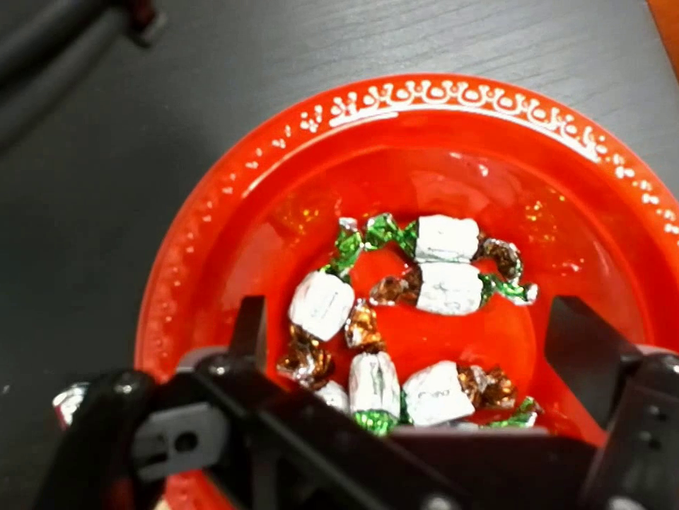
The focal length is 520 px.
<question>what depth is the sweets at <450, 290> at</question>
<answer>7.5 inches</answer>
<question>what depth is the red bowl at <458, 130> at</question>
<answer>6.7 inches</answer>
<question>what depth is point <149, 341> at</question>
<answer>6.0 inches</answer>
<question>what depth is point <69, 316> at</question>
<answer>7.8 inches</answer>
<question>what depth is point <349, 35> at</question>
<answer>8.5 inches</answer>
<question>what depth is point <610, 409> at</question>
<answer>5.3 inches</answer>
